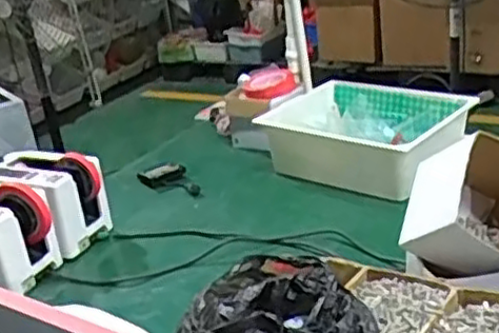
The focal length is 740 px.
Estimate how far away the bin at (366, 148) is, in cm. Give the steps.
Opposite edges: (253, 119), (455, 142)
Real size ≈ 40.9 cm
Size in the image = √((455 − 253)² + (142 − 119)²) = 203 px
Distance from the camera = focal length × real size ÷ size in the image = 740 × 40.9 ÷ 203 = 149.1 cm
